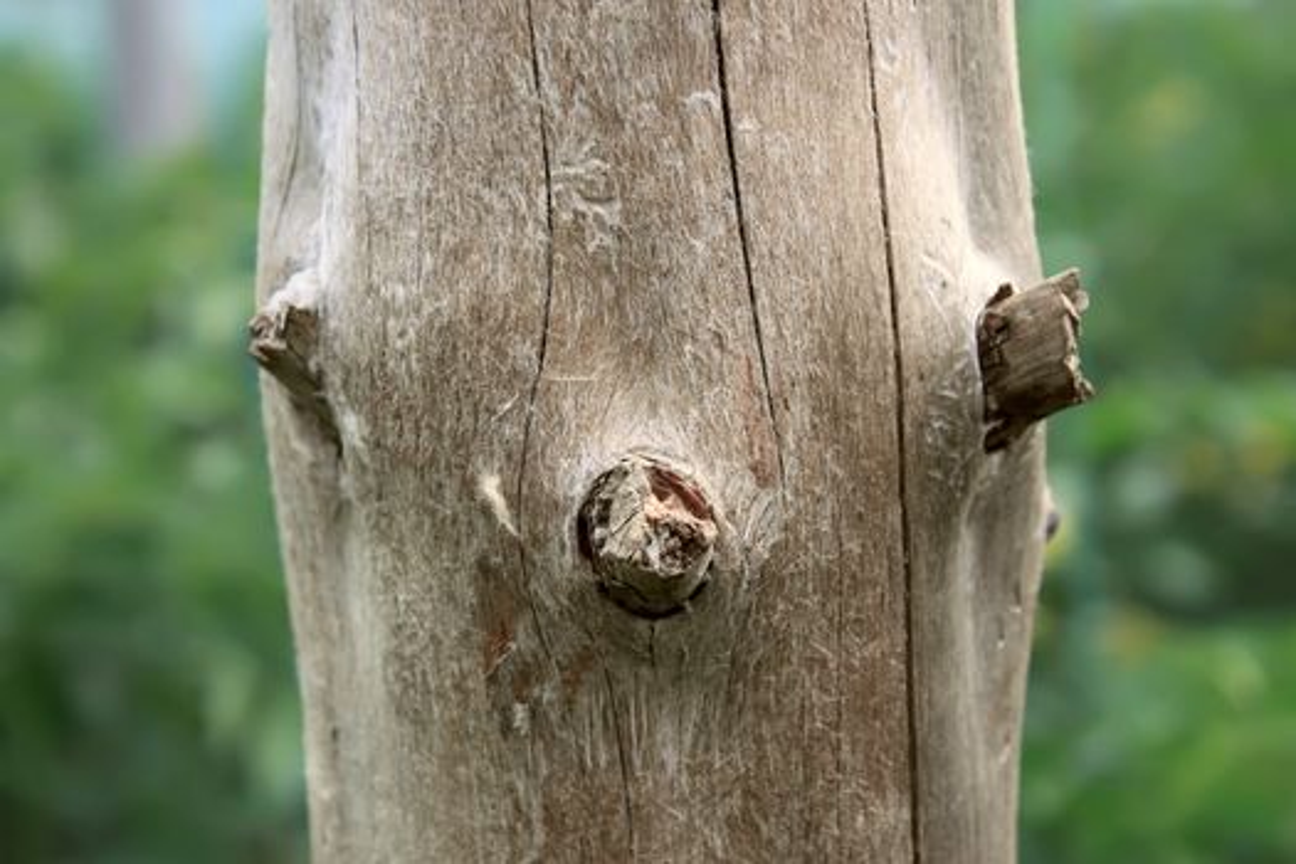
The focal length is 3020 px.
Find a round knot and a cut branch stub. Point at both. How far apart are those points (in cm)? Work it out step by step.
Round knot: at (648, 534), depth ≈ 45.4 cm
Cut branch stub: at (1030, 356), depth ≈ 48.0 cm
Gap across the image ≈ 6.7 cm
Depth gap = 48.0 − 45.4 = 2.6 cm
Distance = √(gap across the image² + depth gap²) = √(6.7² + 2.6²) = 7.2 cm
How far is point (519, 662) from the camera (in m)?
0.487
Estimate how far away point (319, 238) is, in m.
0.509
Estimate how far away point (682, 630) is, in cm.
47.7
